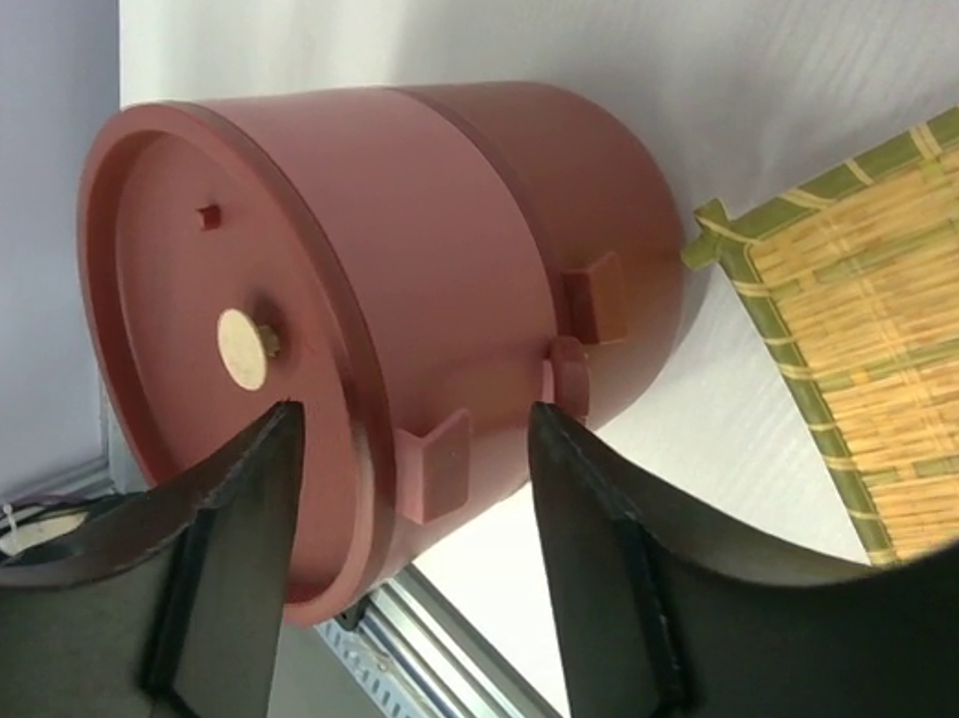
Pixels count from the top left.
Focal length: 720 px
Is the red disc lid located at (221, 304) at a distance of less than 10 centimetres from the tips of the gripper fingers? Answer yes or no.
Yes.
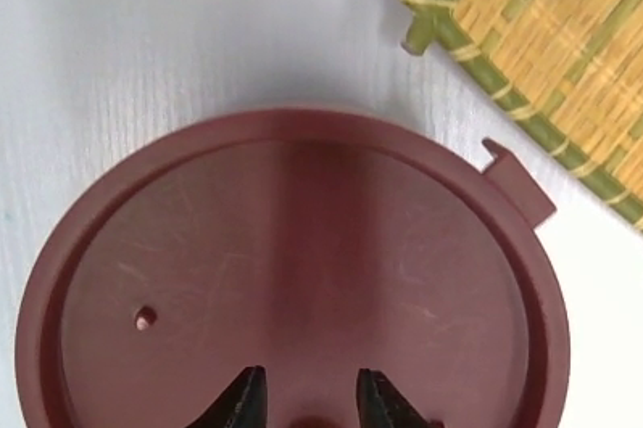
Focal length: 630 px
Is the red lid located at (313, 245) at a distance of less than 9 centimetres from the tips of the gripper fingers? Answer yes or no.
Yes.
